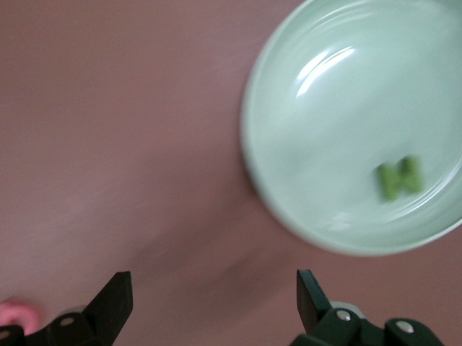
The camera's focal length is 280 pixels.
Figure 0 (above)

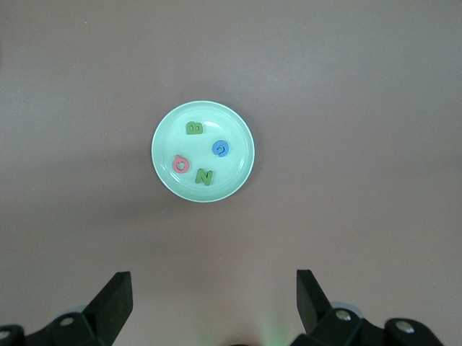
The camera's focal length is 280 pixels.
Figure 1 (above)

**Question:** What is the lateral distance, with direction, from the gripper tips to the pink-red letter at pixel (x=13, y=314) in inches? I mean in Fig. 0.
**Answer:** 7.1 inches left

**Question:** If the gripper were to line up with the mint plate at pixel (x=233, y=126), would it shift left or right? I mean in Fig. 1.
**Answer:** right

